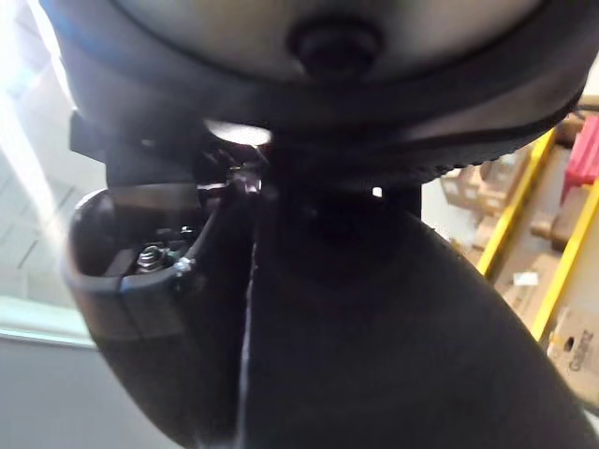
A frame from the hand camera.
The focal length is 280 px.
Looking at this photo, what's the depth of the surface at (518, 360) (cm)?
6.2 centimeters
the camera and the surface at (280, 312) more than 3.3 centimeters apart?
Yep
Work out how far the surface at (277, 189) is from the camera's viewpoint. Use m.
0.073 meters
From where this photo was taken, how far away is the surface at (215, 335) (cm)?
6.0 centimeters
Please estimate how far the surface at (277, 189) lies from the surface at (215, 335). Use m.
0.037 meters
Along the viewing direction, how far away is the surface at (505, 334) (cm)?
6.6 centimeters
